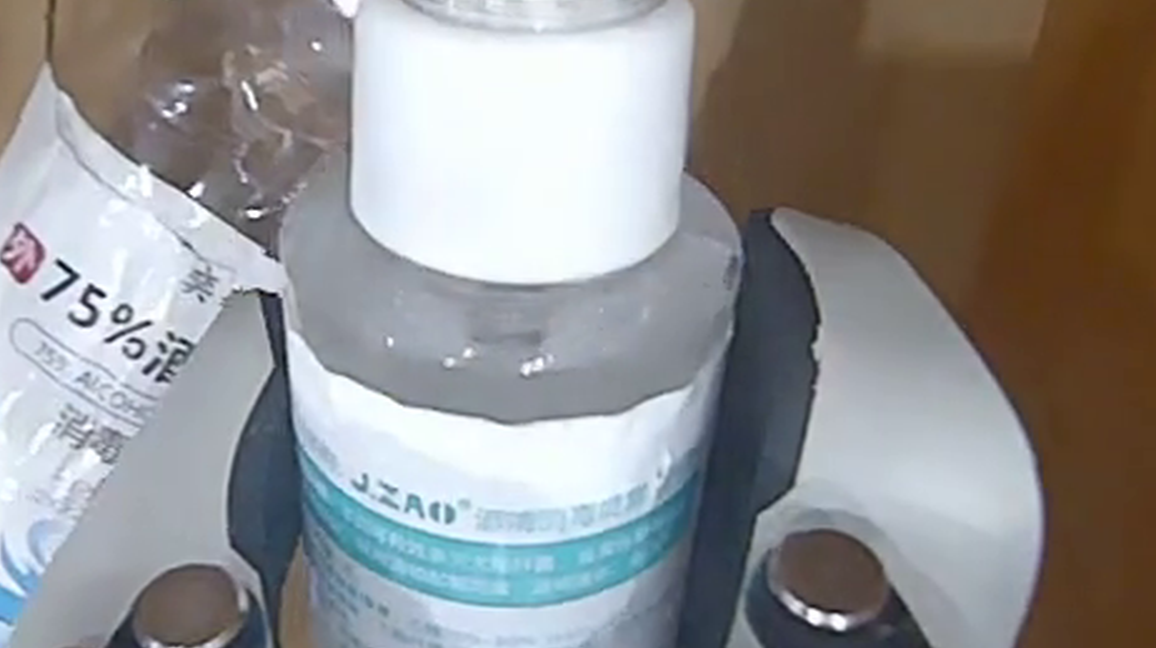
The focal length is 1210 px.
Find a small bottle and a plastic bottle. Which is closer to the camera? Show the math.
Small bottle: pixel (514, 281), depth ≈ 9.1 cm
Plastic bottle: pixel (133, 198), depth ≈ 16.8 cm
Comparison: 9.1 < 16.8
Closer to the camera: small bottle
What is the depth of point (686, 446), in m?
0.101
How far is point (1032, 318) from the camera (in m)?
0.169
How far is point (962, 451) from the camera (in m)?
0.096
